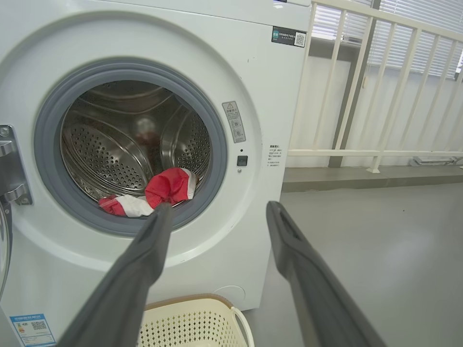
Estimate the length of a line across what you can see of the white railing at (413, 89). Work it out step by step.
Real size ≈ 91.3 cm
Edge pixels: (400, 156), (427, 23)
Apparent size = √((427 - 400)² + (156 - 23)²) = 136 px
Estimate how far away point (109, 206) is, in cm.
50.6
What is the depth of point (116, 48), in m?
0.361
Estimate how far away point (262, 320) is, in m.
0.679
